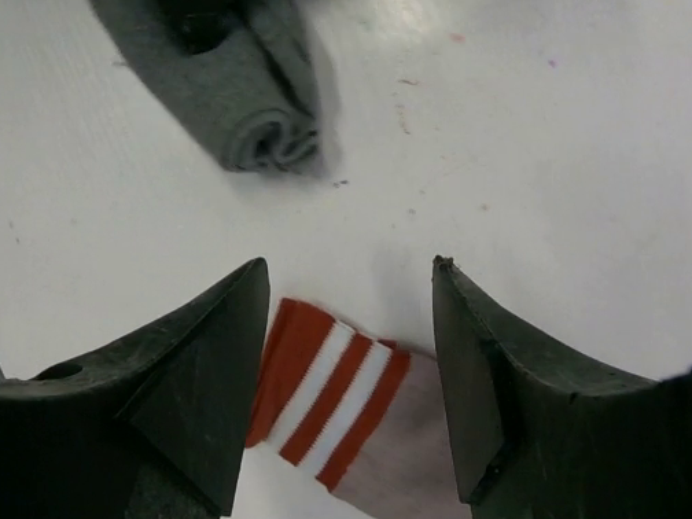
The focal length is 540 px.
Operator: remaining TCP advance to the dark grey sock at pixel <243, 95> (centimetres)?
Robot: 7.8
